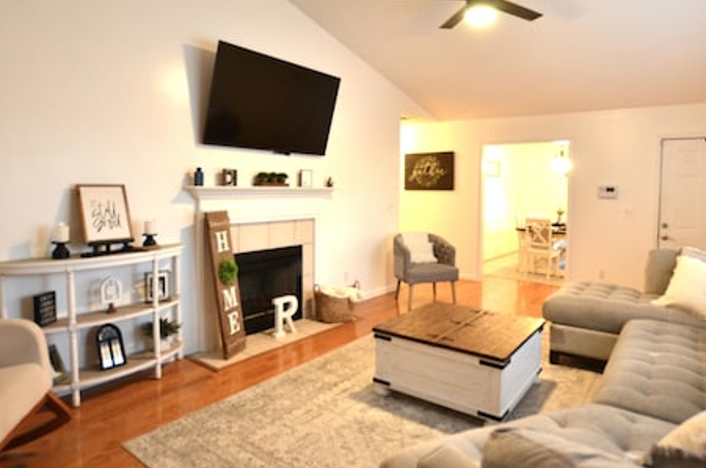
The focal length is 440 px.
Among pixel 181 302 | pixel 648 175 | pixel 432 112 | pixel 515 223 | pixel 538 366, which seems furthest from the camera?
pixel 515 223

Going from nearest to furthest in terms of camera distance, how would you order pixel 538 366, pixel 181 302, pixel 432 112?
pixel 538 366 → pixel 181 302 → pixel 432 112

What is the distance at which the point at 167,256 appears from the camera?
134 inches

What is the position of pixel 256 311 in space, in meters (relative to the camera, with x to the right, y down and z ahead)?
(-0.89, 0.72, 4.25)

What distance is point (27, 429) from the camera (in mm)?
2680

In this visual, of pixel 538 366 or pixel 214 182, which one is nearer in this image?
pixel 538 366

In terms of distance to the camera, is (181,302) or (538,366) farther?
(181,302)

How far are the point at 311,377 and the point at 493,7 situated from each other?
9.48 feet

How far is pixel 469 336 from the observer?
9.10 ft

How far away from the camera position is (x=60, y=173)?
118 inches

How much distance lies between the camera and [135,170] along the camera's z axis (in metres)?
3.34

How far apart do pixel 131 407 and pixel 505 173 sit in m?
7.07

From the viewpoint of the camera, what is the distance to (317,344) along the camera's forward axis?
12.9 feet

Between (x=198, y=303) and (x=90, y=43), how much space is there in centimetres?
209

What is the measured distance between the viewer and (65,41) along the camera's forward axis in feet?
9.58

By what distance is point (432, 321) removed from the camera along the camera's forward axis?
3071 millimetres

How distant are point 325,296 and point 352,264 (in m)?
0.81

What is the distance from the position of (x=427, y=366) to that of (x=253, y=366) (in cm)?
145

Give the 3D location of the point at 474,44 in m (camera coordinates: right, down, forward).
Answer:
(1.26, -1.96, 4.31)

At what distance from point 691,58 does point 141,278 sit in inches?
205

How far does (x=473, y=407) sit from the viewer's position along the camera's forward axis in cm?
260

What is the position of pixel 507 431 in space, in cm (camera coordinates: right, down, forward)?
(41, 52, 117)

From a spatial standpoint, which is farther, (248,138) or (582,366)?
(248,138)
